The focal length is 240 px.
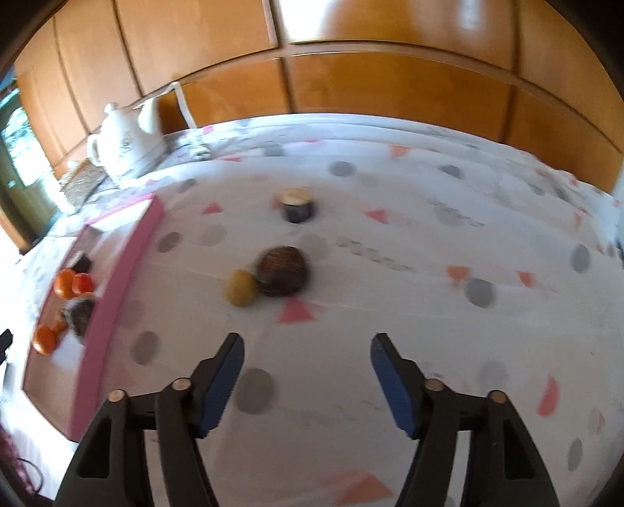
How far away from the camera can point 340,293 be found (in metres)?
0.18

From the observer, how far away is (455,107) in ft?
0.87

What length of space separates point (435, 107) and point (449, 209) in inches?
8.50

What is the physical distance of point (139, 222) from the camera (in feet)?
0.73

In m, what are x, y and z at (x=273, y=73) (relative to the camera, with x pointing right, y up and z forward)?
(-0.056, 0.345, 0.309)

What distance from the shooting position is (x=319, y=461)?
108 millimetres

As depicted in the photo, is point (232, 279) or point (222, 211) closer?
point (232, 279)

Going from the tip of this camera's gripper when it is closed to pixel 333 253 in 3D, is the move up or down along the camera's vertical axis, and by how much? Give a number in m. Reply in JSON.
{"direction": "up", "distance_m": 0.052}

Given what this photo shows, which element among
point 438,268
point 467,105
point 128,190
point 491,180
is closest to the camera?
point 438,268

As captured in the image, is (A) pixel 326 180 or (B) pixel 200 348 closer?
(B) pixel 200 348

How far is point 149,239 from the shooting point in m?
0.24

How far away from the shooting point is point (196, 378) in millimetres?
75

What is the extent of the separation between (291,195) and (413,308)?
0.15 metres

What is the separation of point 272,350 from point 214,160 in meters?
0.28

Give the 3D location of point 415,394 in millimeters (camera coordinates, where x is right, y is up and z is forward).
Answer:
(36, -41, 67)

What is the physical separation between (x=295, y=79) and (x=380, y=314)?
398mm

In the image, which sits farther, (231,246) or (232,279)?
(231,246)

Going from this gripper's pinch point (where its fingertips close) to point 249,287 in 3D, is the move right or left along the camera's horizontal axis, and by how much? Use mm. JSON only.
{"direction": "left", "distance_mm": 42}

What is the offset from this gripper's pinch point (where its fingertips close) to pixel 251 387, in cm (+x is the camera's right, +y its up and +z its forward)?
(-3.7, -3.9, 1.2)

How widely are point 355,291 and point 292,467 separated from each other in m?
0.13

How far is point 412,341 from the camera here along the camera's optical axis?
14.9 centimetres

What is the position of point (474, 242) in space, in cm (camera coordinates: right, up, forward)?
(16.4, 2.9, 19.1)

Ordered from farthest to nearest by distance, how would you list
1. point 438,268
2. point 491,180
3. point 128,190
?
point 128,190
point 491,180
point 438,268

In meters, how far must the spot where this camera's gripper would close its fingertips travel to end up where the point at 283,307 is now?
0.05

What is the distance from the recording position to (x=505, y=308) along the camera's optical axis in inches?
5.73

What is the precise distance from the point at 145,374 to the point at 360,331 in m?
0.17

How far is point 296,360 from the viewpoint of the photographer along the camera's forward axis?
0.15 meters
